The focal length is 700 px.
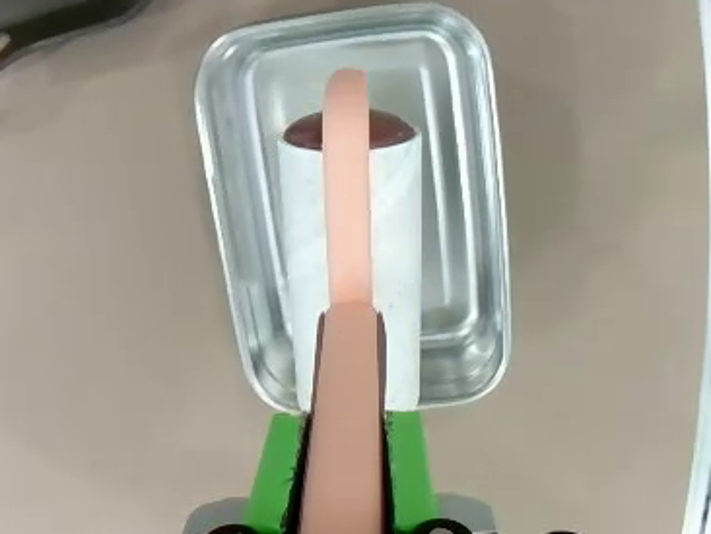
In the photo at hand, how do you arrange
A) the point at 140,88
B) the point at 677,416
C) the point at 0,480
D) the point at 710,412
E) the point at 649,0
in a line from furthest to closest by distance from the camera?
the point at 710,412 > the point at 0,480 > the point at 677,416 > the point at 140,88 > the point at 649,0

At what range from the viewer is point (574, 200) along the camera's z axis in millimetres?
354

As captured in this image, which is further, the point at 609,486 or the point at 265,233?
the point at 609,486

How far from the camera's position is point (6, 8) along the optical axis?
1.114 feet

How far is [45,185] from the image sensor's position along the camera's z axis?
375 mm

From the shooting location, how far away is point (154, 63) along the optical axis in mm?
350

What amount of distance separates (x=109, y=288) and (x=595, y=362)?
0.28m

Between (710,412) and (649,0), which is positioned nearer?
(649,0)

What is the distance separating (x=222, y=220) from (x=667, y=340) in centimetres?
25.3

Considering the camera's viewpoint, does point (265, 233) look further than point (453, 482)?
No

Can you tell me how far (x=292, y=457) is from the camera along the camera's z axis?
0.431 feet

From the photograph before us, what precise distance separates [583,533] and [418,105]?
290 mm

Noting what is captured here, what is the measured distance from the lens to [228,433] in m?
0.41

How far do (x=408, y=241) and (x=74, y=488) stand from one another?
1.143 ft

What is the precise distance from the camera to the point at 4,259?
0.39 metres

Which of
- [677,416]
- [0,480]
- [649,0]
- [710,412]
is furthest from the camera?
[710,412]

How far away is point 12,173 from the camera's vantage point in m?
0.38

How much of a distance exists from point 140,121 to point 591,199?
0.24m

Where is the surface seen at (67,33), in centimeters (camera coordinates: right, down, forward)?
(-14.3, -11.6, 31.8)

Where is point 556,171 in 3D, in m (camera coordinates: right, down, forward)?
(0.103, -0.049, 0.350)

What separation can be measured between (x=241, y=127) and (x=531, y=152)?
0.479ft

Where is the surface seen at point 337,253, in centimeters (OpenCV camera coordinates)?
(-0.5, -0.3, 17.7)

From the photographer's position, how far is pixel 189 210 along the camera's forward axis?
37.3 cm
